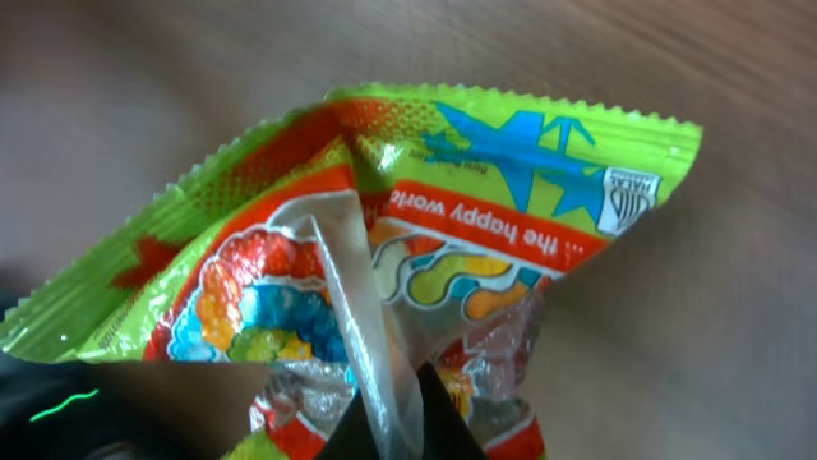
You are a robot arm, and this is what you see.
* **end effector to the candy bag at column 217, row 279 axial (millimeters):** 7
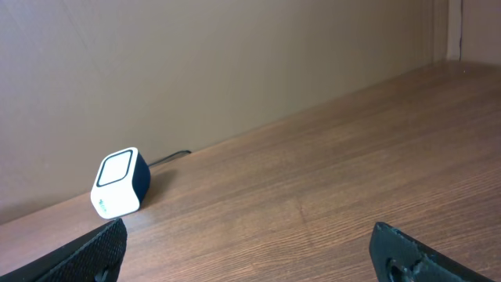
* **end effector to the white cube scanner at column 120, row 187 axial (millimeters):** 315
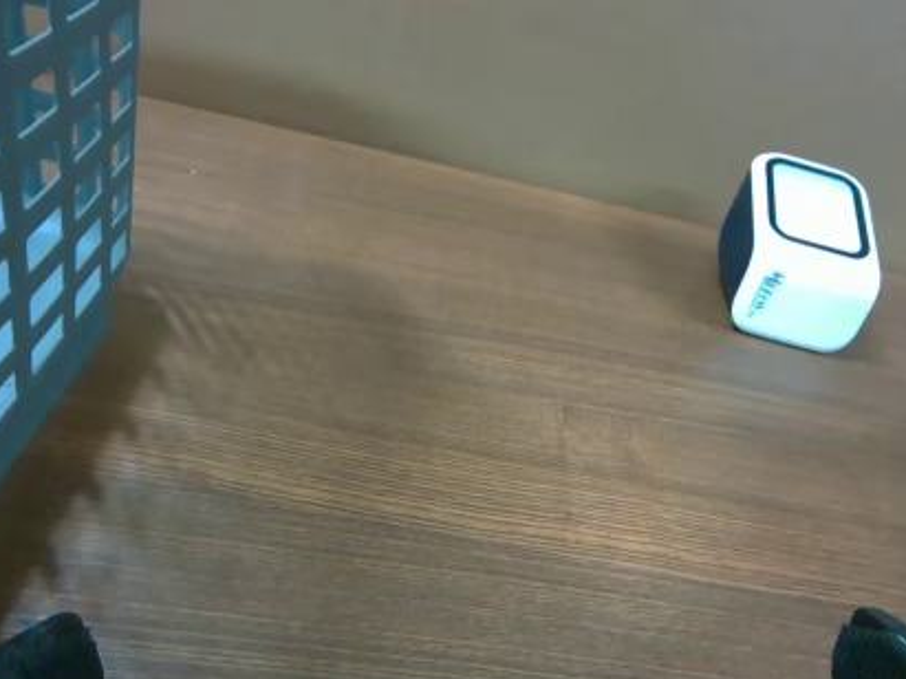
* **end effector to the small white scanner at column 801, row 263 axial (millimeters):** 378
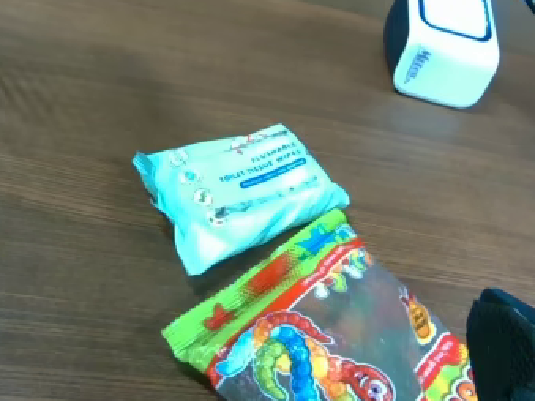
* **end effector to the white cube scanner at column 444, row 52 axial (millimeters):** 375
